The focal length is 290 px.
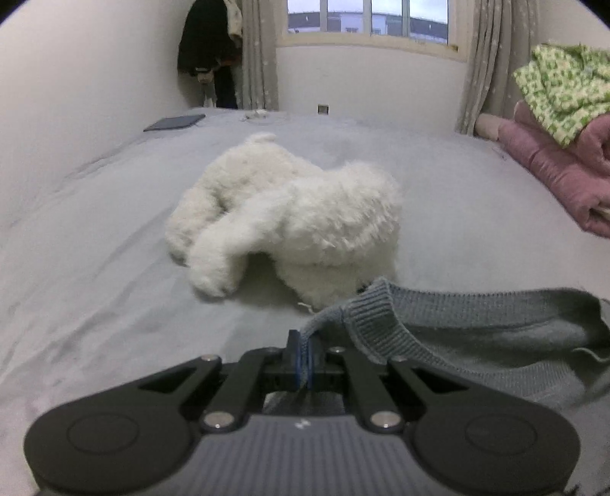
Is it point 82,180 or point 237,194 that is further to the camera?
point 82,180

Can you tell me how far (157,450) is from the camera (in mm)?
45

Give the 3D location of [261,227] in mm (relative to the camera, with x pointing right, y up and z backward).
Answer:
(-32, 33, -225)

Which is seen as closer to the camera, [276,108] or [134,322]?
[134,322]

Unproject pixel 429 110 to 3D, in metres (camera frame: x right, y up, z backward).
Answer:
(0.892, 1.113, -1.632)

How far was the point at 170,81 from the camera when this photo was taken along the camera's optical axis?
1.474 meters

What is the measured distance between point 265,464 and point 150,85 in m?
1.992

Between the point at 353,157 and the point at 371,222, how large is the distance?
0.438 metres

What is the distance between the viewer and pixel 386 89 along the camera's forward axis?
164.7cm

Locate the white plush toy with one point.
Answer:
(289, 213)

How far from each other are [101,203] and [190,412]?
1.895ft

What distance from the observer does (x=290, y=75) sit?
1753 mm

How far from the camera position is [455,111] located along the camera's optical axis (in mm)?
1563

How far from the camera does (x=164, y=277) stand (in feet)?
0.986

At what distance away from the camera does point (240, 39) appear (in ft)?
4.866

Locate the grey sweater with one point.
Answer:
(477,335)

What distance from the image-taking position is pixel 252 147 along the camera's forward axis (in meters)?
0.341

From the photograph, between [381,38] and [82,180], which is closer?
[82,180]

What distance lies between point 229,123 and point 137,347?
936mm
